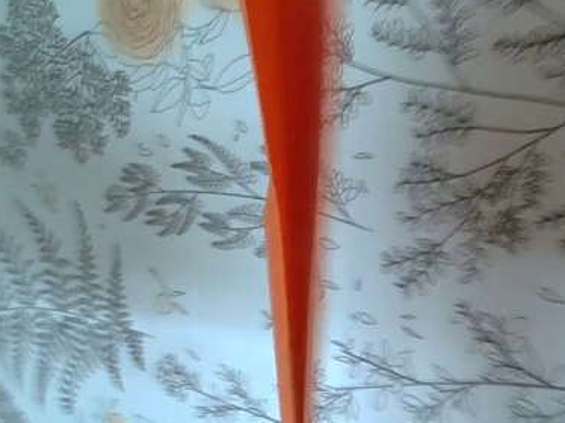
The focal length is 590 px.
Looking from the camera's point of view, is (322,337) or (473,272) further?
(322,337)

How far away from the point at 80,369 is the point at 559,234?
203 mm

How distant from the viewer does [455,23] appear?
0.458 ft

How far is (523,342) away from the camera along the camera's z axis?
139 mm

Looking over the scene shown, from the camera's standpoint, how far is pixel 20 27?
9.49 inches

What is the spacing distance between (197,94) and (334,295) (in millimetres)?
77

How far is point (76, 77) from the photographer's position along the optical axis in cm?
22.5

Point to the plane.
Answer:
[287, 200]

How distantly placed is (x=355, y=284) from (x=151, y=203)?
0.084 meters

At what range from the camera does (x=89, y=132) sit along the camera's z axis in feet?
0.738

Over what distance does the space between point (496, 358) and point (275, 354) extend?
0.070m

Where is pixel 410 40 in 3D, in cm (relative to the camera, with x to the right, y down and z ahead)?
(3.1, -4.2, 14.7)

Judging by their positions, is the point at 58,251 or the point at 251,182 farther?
the point at 58,251

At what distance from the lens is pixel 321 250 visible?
170 millimetres

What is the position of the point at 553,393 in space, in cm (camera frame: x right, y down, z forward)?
(6.5, 4.3, 13.6)

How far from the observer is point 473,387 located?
147 mm

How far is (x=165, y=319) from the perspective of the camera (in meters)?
0.214

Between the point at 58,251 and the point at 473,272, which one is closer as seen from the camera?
the point at 473,272
